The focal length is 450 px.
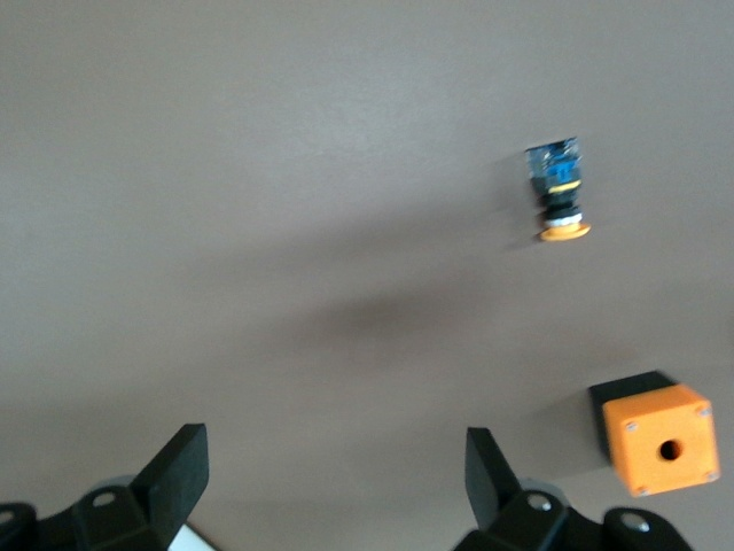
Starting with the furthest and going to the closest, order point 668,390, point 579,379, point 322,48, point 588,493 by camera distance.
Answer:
1. point 588,493
2. point 579,379
3. point 668,390
4. point 322,48

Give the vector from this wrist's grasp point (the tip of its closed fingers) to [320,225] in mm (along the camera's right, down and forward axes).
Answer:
(-34, -106, 236)

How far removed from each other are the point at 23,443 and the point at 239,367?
0.815 feet

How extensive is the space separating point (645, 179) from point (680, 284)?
0.105 metres

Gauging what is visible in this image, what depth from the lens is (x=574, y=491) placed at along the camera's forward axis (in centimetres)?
45.9

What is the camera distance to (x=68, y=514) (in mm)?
112

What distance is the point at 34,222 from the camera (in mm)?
404

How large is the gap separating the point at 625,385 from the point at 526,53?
315 millimetres

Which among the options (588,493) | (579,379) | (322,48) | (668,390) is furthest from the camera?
(588,493)

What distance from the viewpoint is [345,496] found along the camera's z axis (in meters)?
0.465

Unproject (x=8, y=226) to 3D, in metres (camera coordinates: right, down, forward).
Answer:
(-0.333, -0.047, 0.405)

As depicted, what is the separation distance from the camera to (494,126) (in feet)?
1.240

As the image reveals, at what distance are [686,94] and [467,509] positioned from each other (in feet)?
1.447

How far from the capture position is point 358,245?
0.403 m

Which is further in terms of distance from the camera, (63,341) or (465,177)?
(63,341)

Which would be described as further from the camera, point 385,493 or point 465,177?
point 385,493

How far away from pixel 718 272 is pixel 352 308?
1.109ft

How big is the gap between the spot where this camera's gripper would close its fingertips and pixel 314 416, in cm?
29.4

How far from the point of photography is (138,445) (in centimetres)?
45.5

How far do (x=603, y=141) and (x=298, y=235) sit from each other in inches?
10.96

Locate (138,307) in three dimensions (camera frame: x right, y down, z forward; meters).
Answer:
(-0.221, 0.028, 0.421)

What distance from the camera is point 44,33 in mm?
367

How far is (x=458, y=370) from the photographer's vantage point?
1.409 ft

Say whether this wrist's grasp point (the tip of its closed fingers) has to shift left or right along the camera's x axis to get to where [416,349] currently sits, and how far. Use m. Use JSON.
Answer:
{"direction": "right", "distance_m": 0.056}

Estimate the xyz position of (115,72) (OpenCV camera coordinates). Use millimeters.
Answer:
(-216, -173, 373)

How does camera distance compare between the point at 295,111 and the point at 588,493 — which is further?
the point at 588,493

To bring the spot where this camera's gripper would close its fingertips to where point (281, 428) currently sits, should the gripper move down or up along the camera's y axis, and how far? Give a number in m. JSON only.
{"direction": "down", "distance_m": 0.093}
